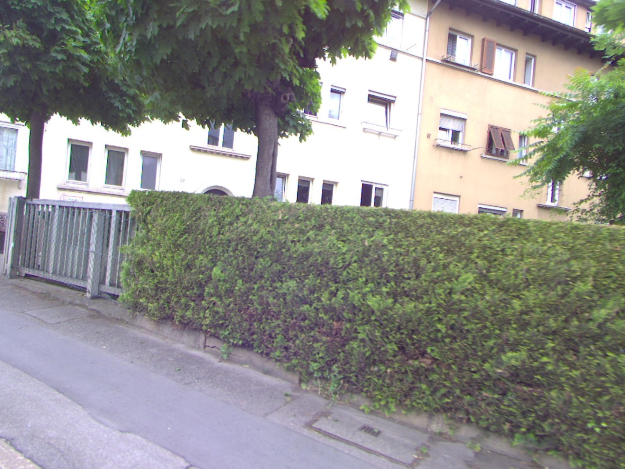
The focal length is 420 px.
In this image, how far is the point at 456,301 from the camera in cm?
302

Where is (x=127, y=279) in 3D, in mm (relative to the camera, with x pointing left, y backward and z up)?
(2173, -4917, -501)

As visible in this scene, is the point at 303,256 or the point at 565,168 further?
the point at 565,168

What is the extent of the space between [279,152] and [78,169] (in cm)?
856

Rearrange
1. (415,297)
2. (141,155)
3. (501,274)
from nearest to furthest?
1. (501,274)
2. (415,297)
3. (141,155)

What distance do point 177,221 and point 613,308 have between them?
3.81m

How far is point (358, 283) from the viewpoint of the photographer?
11.2ft

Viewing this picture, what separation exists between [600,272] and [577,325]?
13.6 inches

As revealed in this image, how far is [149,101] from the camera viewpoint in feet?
13.3

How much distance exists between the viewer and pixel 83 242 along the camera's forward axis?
5740 mm

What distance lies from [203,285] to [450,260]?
238cm

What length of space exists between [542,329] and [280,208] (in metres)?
2.38

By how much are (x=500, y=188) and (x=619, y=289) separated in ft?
49.4

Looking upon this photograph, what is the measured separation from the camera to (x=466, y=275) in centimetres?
302

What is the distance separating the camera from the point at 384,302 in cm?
328

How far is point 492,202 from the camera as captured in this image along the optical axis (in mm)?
16306

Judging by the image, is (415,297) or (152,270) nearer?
(415,297)

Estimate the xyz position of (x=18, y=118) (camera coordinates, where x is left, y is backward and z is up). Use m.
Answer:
(4.87, -6.94, 1.85)

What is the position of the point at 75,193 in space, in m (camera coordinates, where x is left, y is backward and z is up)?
(5.99, -10.62, 1.00)

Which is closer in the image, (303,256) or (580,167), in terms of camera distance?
(303,256)

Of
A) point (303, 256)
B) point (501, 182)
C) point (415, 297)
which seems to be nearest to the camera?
point (415, 297)

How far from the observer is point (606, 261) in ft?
8.72

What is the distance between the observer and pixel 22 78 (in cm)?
570
